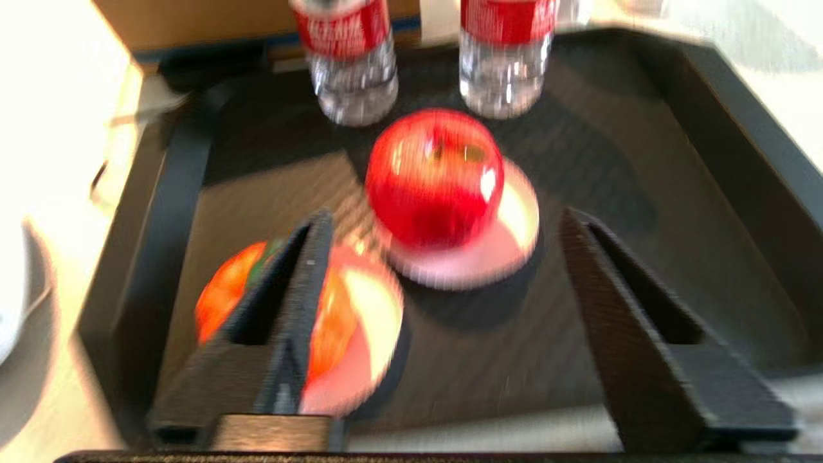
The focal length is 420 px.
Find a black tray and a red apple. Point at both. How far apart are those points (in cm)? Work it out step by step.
Black tray: pixel (647, 145), depth ≈ 30.7 cm
Red apple: pixel (435, 163), depth ≈ 22.1 cm
Gap across the image ≈ 16.5 cm
Depth gap = 30.7 − 22.1 = 8.6 cm
Straight-line distance = √(gap across the image² + depth gap²) = √(16.5² + 8.6²) = 18.6 cm
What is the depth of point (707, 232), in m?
0.266
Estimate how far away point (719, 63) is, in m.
0.299
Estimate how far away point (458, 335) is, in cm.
24.1
